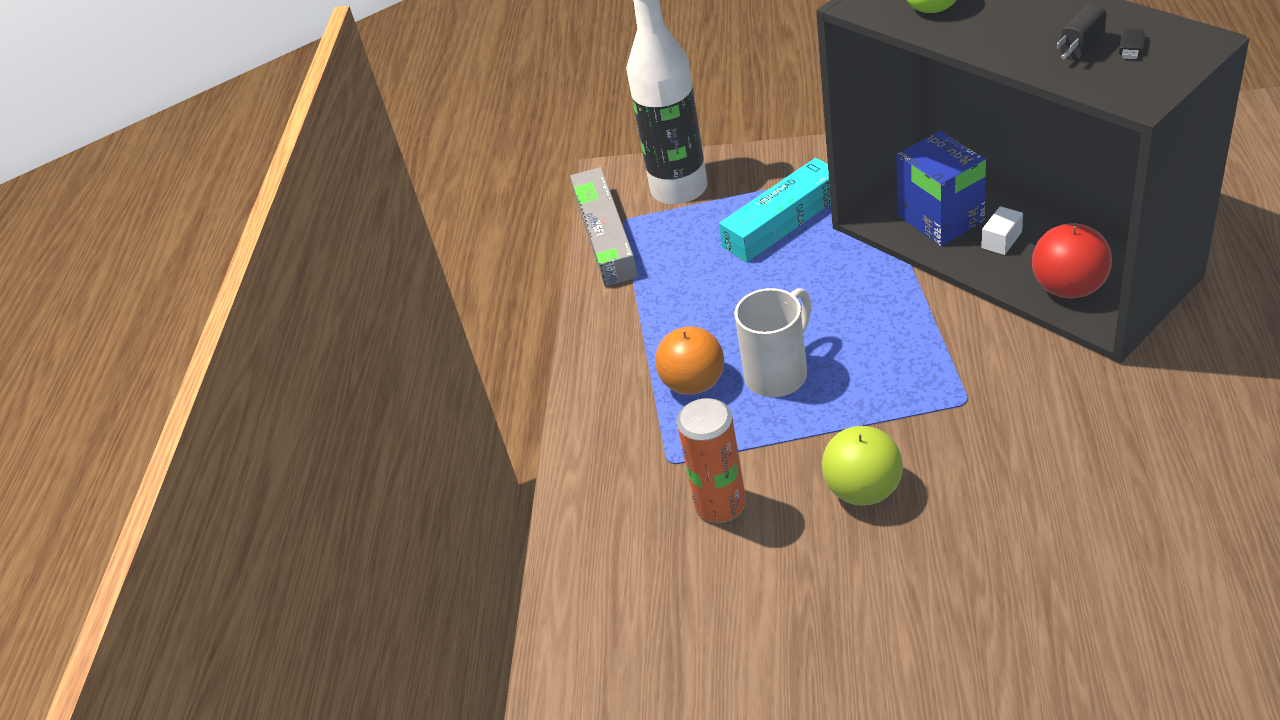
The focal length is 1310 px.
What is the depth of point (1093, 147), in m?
1.45
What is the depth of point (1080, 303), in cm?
143.4
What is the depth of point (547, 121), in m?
3.13
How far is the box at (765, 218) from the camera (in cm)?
164.0
